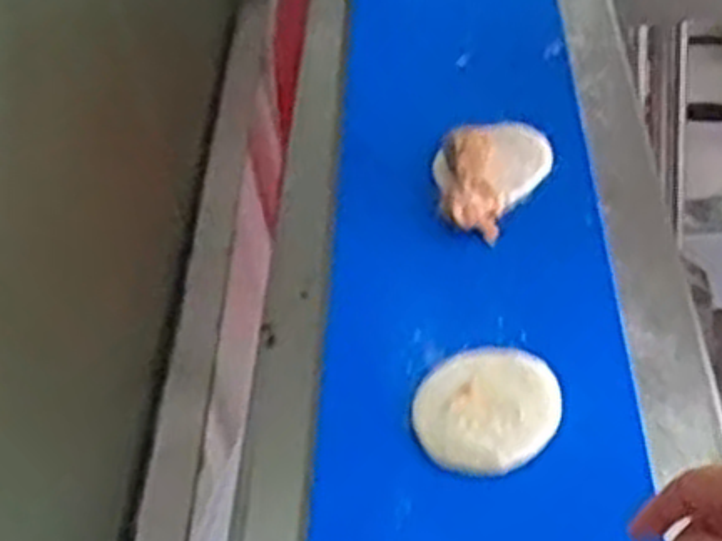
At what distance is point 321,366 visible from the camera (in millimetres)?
775

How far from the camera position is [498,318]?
0.787m

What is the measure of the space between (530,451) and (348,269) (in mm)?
221

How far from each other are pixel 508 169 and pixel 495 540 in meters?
0.341

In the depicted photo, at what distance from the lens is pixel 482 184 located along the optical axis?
876mm

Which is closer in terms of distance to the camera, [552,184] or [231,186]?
[552,184]

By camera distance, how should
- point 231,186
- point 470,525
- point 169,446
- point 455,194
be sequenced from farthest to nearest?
point 231,186, point 169,446, point 455,194, point 470,525

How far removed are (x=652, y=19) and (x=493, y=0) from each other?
0.299 m

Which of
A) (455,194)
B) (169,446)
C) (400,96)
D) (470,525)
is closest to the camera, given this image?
(470,525)

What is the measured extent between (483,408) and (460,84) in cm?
40.4

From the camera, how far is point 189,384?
4.814 ft

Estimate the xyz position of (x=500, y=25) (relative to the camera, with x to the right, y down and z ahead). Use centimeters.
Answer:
(13.0, -22.7, 109.2)

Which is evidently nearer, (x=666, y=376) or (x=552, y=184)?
(x=666, y=376)

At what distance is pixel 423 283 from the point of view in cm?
82.4

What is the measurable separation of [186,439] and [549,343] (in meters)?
0.748

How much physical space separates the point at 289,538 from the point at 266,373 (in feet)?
0.465

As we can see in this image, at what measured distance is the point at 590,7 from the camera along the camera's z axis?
3.732 ft

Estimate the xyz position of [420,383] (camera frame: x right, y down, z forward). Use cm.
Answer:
(3.8, 7.2, 74.9)

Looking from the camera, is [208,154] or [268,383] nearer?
[268,383]

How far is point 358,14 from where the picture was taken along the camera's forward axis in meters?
1.154

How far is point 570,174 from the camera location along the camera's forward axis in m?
0.901

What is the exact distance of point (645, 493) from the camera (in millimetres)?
656

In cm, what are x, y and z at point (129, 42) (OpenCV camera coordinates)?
(-31.4, -31.3, 168.8)
